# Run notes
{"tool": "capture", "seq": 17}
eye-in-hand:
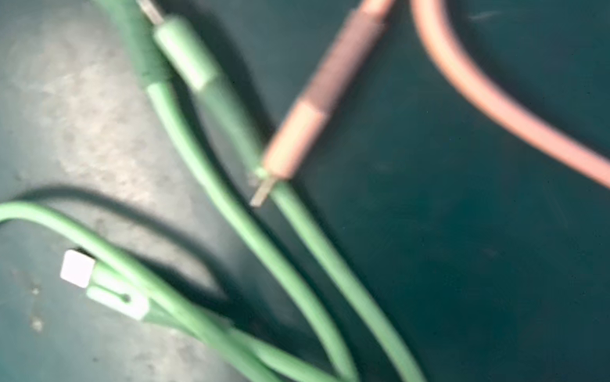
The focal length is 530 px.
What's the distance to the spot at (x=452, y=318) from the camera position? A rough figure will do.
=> 4in
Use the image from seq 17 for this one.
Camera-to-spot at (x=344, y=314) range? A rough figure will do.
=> 4in
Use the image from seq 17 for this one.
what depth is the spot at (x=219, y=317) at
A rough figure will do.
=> 5in
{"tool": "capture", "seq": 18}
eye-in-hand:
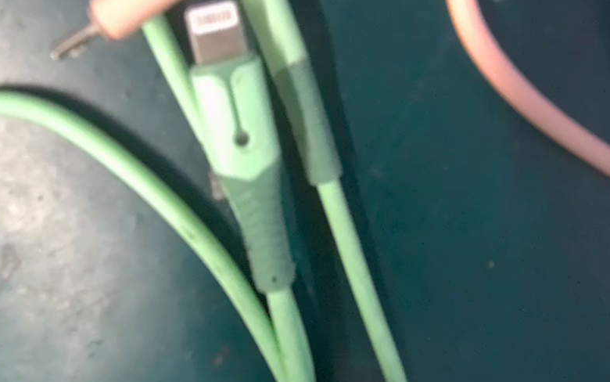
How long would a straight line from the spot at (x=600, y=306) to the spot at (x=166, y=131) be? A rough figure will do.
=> 3in
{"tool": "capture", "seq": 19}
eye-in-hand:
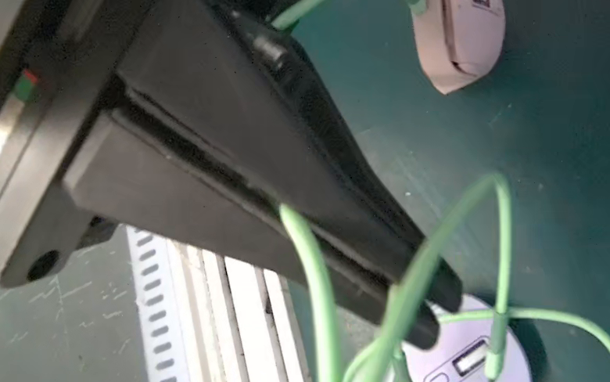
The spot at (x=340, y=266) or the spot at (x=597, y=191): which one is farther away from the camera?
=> the spot at (x=597, y=191)
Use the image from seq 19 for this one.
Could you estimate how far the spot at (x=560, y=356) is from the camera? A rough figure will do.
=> 11in
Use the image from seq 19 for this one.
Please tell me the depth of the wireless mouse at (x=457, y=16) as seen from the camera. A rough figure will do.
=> 10in
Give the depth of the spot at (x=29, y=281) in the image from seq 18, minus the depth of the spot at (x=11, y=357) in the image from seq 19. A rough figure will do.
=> -16in
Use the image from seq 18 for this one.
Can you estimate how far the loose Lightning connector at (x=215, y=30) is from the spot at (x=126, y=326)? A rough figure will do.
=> 2in
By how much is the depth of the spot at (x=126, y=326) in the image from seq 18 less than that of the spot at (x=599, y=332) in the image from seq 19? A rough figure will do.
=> 7in
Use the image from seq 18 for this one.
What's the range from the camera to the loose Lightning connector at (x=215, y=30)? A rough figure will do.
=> 3in
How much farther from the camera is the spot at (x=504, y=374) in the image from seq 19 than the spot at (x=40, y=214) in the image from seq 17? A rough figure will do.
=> 6in
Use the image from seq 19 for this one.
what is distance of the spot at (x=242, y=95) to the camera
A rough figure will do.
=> 4in
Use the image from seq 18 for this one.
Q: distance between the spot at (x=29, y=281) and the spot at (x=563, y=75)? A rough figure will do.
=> 4in
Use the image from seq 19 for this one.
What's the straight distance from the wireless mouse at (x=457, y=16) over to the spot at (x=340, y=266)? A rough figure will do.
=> 8in
